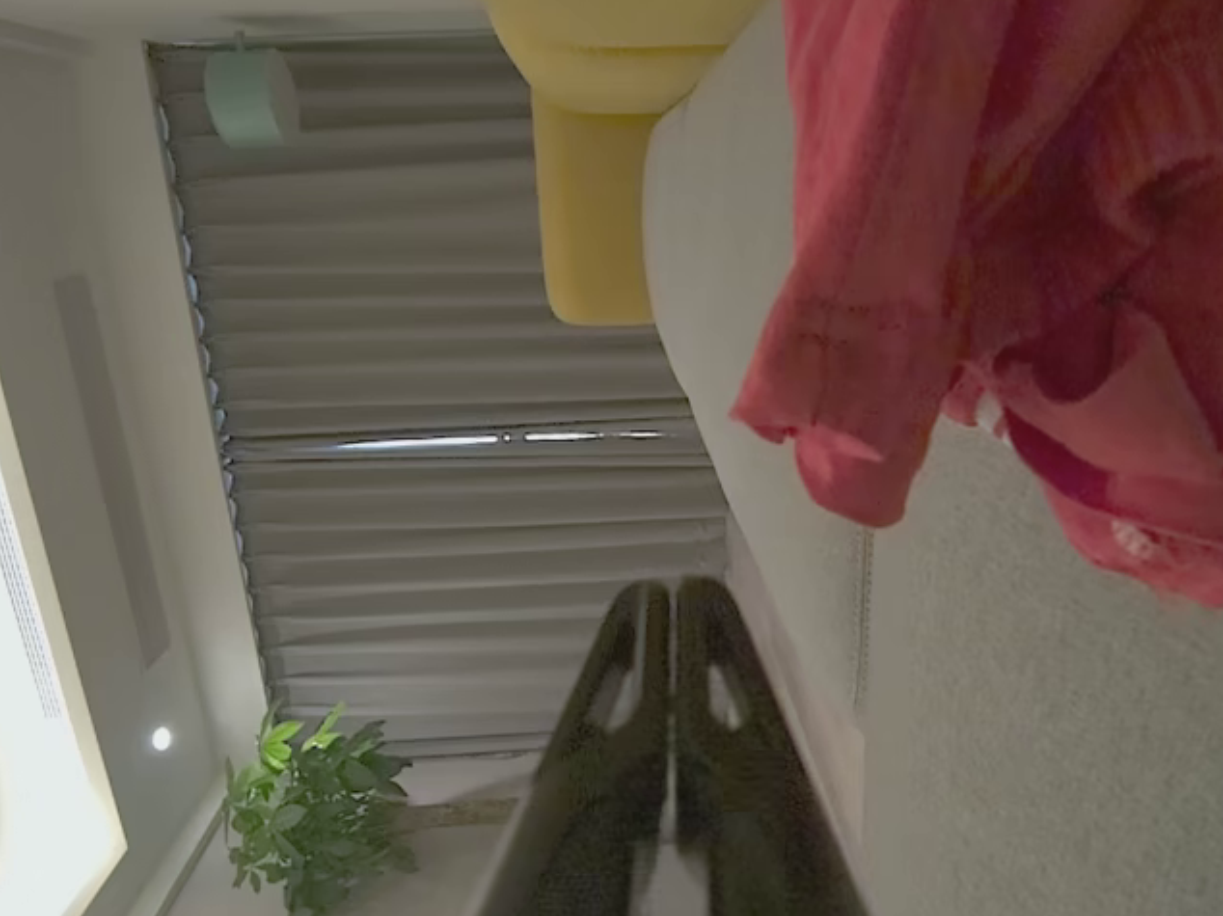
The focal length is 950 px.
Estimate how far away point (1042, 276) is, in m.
0.152
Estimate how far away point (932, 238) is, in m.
0.126
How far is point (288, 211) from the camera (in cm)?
349.3
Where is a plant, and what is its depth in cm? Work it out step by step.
Position in the image: (315, 797)
Edges: (234, 878), (390, 755)
Span in the image = √((390 − 234)² + (878 − 755)²) = 199 px
Actual span ≈ 70.2 cm
Depth = focal length × actual span / span in the image = 950 × 70.2 / 199 = 335.1 cm
